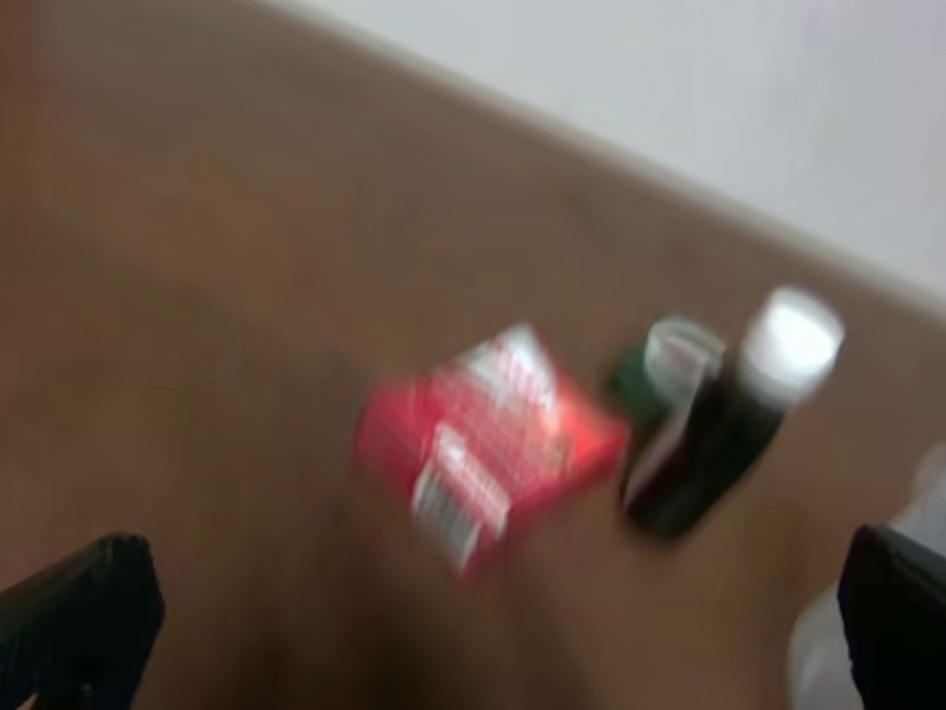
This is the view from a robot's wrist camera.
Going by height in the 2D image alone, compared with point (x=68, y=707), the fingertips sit higher.
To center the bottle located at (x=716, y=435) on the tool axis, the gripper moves 3.4 in to the right and 3.4 in down.
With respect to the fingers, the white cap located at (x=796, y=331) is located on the right.
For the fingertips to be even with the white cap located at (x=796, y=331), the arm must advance 6.1 in.
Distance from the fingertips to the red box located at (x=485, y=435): 6.8 in.
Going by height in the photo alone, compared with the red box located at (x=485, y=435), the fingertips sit lower.
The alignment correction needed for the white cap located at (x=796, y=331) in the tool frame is 4.4 in to the right and 1.8 in down.
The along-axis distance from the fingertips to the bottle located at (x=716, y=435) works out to 5.9 in.
